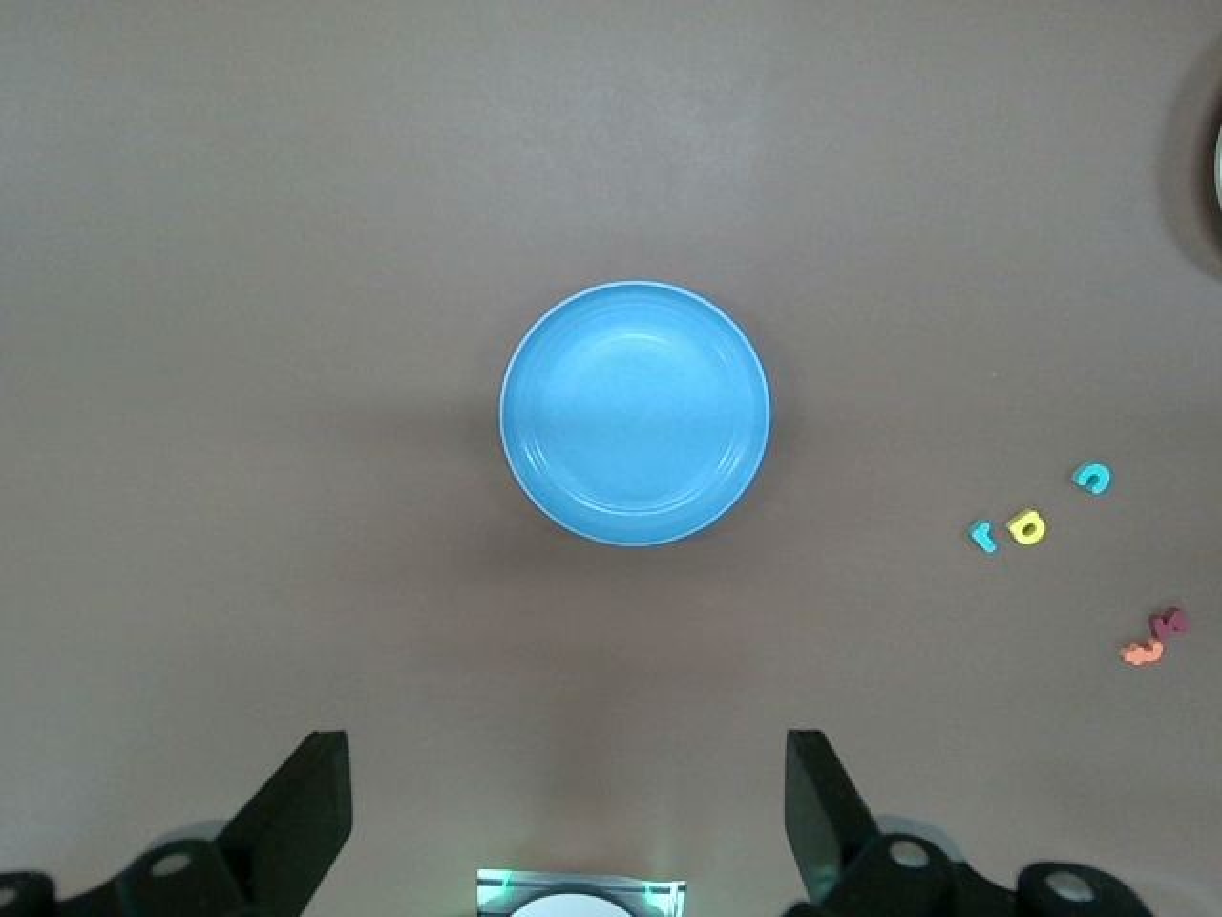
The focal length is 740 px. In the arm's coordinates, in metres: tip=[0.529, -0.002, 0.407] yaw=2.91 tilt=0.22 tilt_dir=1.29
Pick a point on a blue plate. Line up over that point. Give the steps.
Blue plate: at (634, 392)
Spot straight below the gripper: (608, 386)
Error right in the image ≈ 0.021 m
Error up in the image ≈ -0.004 m
Image right, in the arm's axes = (cos(yaw), sin(yaw)) = (cos(2.91), sin(2.91)) = (-0.973, 0.230)
Image up, in the arm's axes = (-sin(yaw), cos(yaw)) = (-0.230, -0.973)
Move = error right × image right + error up × image up = 0.021 × (-0.973, 0.230) + (-0.004) × (-0.230, -0.973) = (-0.020, 0.009) m
Target = tip + move = (0.529, -0.002) + (-0.020, 0.009) = (0.509, 0.007) m
Length of the move = √((-0.020)² + 0.009²) = 0.022 m
Lined up already (within 0.02 m)? 0.022 ≥ 0.02, so no
